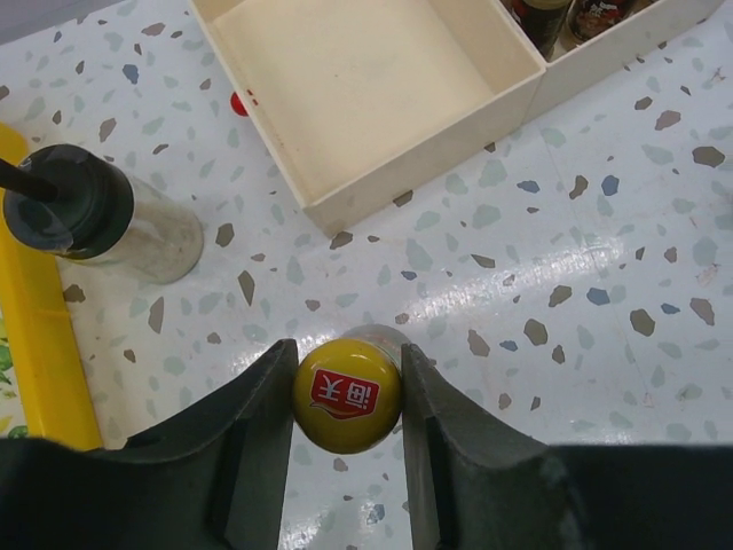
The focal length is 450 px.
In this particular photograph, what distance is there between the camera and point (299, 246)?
337mm

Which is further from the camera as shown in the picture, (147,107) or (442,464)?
(147,107)

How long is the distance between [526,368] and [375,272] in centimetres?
12.5

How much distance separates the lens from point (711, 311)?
298mm

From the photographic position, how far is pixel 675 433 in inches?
11.34

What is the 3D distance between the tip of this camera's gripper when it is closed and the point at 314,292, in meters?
0.18

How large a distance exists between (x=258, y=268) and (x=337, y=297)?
2.56 inches

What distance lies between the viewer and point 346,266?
331 mm

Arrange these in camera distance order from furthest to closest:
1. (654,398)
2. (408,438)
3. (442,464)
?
(654,398)
(408,438)
(442,464)

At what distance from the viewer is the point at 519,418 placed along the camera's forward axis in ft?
0.98

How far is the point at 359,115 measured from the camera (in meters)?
0.34

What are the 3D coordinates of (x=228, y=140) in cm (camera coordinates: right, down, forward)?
(-11.7, -11.1, 35.8)

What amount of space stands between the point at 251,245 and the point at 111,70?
0.683 feet

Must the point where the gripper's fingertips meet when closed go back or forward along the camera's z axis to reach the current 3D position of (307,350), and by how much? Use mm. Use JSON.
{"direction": "forward", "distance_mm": 175}

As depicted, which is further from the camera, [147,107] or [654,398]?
[147,107]

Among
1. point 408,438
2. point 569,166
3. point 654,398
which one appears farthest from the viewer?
point 569,166

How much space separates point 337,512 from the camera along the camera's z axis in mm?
302

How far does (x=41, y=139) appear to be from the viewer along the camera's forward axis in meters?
0.38

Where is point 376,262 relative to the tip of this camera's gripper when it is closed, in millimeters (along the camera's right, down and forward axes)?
(10, -36, 180)

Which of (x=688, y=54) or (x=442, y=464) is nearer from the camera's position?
(x=442, y=464)

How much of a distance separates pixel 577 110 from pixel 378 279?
195 millimetres

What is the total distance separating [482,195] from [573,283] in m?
0.09

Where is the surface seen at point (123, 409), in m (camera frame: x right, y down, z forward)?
(-0.187, 0.098, 0.331)

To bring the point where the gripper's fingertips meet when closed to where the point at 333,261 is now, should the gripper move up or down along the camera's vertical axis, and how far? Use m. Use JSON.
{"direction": "up", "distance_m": 0.037}

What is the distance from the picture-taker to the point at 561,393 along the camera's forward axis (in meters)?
0.30

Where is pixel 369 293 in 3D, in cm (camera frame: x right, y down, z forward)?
(-0.3, 1.1, 32.5)

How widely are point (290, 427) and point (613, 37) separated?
0.968ft
